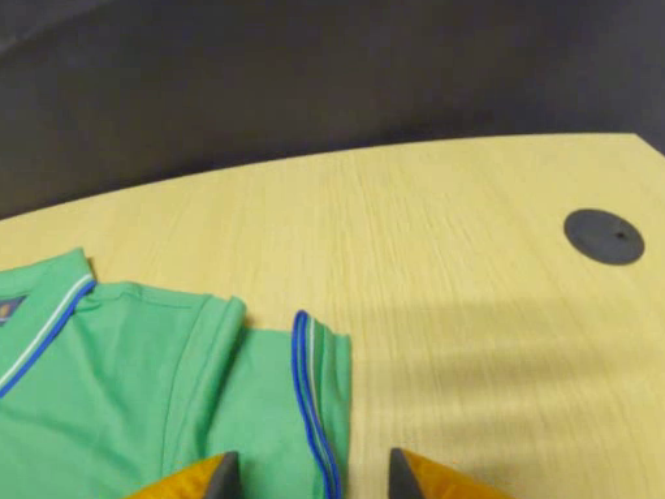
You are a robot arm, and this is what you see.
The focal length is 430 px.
Operator: Where in the image can you see the green short-sleeved polo shirt? Format: JSON
Robot: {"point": [61, 411]}
Operator: Depth to the surface at <177, 167>, please. (Unit: m) Format: JSON
Robot: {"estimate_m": 0.345}
Operator: Distance to the surface at <596, 150> exceeds distance to the surface at <134, 338> by how much? (Unit: m) Format: JSON
Robot: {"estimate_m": 0.099}
Operator: Where in the image can you see the pale wooden worktop? Format: JSON
Robot: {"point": [542, 384]}
